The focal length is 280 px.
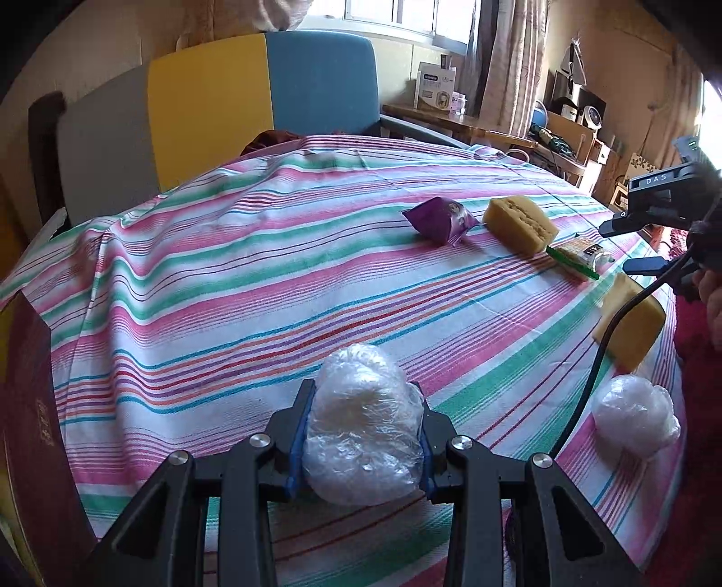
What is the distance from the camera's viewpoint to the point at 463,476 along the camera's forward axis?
64mm

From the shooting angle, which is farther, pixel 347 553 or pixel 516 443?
pixel 516 443

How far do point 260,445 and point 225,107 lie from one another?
2.876ft

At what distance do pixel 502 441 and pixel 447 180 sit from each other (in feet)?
1.14

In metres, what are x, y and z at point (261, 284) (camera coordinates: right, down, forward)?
(-0.065, -0.021, 0.175)

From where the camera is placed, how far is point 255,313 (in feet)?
0.52

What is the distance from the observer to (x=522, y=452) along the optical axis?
0.347 ft

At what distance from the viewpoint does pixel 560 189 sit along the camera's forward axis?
431 millimetres

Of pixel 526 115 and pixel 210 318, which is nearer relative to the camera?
pixel 210 318

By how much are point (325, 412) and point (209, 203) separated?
27.7 centimetres

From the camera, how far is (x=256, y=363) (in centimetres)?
13.4

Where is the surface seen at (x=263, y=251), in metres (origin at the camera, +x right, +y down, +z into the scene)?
(-0.072, -0.050, 0.199)

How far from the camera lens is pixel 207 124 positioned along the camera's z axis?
56.4 centimetres

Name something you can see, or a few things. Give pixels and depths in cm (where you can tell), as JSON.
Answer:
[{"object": "striped tablecloth", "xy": [224, 279], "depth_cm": 17.6}, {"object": "green-edged snack bar", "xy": [580, 256], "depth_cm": 20.0}, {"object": "dark red box", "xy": [26, 433]}, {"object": "clear plastic-wrapped white ball", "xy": [361, 424]}, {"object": "yellow sponge", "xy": [520, 223], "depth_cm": 22.0}, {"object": "purple snack packet", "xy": [439, 219], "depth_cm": 21.4}]

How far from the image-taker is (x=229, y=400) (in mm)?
118

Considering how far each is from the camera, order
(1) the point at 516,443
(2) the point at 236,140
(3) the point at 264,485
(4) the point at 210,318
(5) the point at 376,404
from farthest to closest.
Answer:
(2) the point at 236,140 → (4) the point at 210,318 → (1) the point at 516,443 → (5) the point at 376,404 → (3) the point at 264,485

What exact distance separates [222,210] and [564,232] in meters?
0.41

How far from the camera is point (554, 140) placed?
43.14 inches
